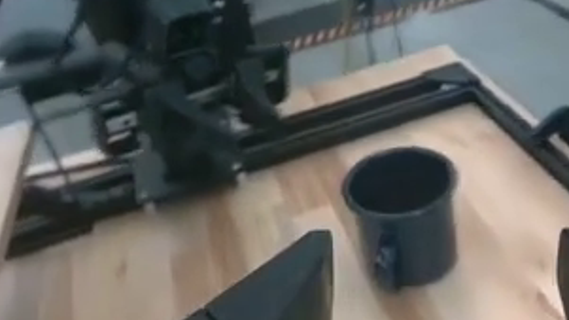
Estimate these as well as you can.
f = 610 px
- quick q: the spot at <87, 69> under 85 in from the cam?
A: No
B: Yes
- B: Yes
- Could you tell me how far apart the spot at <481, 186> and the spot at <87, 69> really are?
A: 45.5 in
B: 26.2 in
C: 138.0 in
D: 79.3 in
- B: 26.2 in
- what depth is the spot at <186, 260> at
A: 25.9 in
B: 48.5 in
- A: 25.9 in
